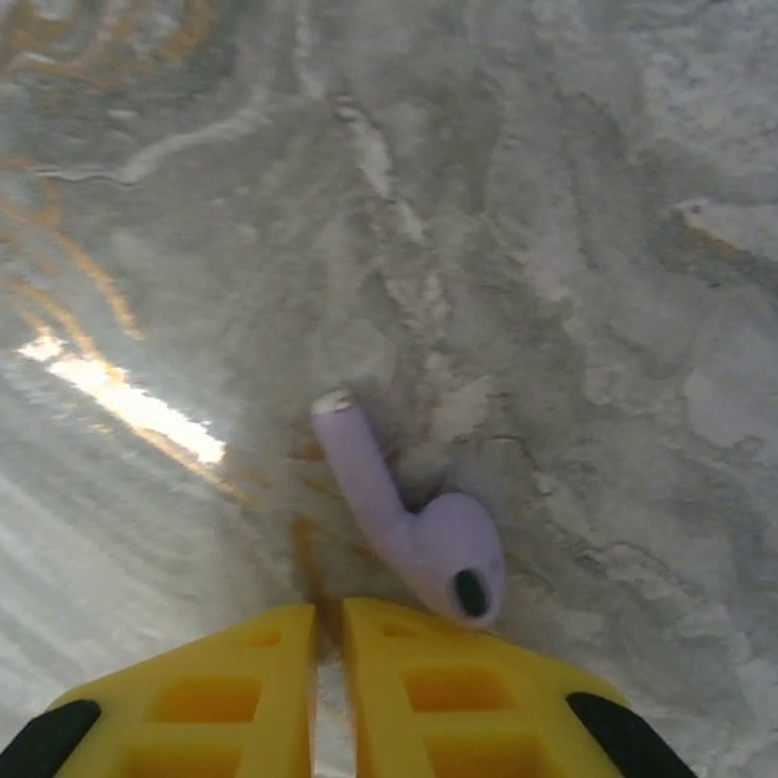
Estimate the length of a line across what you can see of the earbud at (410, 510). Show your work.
Physical size ≈ 3.5 cm
Endpoints: (313, 406), (499, 605)
Apparent size = √((499 - 313)² + (605 - 406)²) = 272 px
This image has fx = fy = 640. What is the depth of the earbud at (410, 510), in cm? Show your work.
Distance from the camera = focal length · physical size / apparent size = 640 · 3.5 / 272 = 8.2 cm
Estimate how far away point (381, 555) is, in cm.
8.6
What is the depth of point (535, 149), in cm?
6.8
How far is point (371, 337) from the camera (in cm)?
7.8
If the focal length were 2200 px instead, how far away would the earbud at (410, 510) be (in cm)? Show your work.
Distance from the camera = focal length · physical size / apparent size = 2200 · 3.5 / 272 = 28.3 cm
